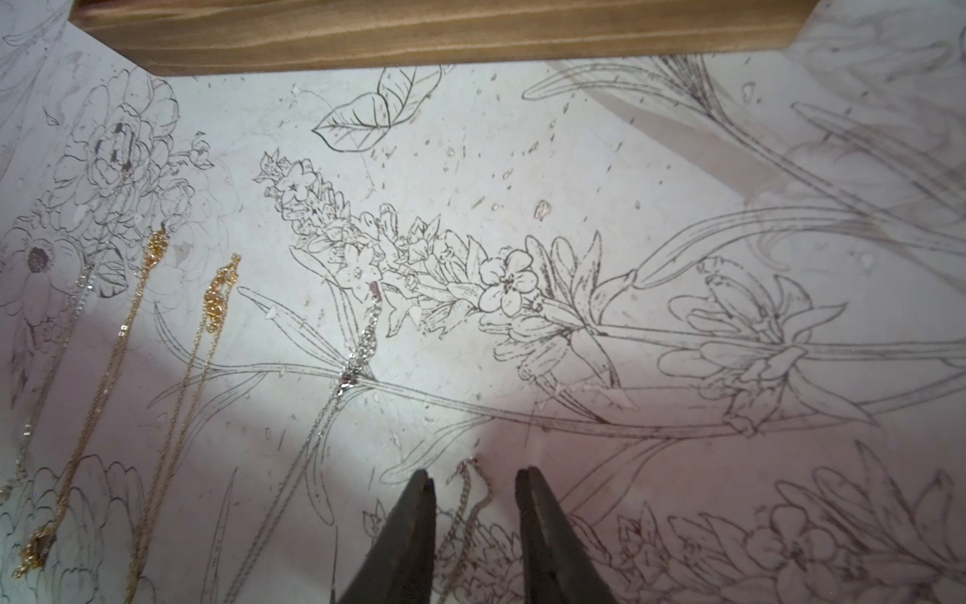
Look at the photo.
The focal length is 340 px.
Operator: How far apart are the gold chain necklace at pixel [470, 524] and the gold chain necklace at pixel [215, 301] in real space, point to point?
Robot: 14.5 cm
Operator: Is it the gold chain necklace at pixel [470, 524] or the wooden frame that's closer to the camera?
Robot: the gold chain necklace
